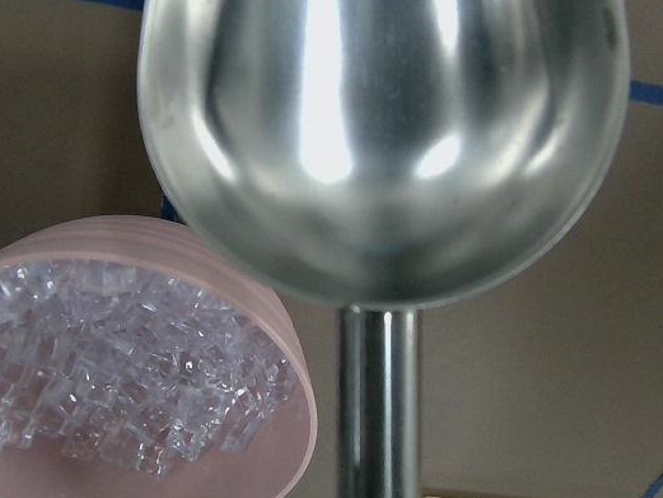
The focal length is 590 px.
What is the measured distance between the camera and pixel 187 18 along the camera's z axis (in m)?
0.132

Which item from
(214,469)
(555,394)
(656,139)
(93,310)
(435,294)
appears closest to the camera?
(435,294)

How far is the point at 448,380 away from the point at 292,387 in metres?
0.131

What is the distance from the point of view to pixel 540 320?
15.09 inches

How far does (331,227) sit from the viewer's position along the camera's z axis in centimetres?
12.7

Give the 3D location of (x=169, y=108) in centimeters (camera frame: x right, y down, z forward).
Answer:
(-3.5, -3.1, 12.8)

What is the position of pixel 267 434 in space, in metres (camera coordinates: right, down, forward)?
(-0.038, 0.111, 0.354)

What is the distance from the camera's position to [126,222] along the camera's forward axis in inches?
11.03

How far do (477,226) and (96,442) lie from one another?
317mm

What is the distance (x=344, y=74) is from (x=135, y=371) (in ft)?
0.820

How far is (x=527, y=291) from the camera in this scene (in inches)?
14.58

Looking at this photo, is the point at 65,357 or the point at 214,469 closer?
the point at 65,357

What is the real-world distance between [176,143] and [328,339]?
0.276 meters

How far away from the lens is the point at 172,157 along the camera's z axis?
0.126 metres

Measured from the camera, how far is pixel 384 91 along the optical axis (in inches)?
5.32

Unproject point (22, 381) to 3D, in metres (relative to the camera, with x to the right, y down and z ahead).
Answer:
(-0.170, 0.073, 0.321)

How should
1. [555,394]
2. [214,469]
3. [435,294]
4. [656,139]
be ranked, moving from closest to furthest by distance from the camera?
[435,294] → [656,139] → [214,469] → [555,394]

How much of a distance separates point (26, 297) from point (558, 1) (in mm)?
254

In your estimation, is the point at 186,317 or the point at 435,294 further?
the point at 186,317

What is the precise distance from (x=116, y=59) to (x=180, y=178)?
19.5cm

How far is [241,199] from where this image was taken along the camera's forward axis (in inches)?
5.07

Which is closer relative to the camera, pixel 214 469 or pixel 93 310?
pixel 93 310

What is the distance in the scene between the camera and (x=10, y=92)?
296mm
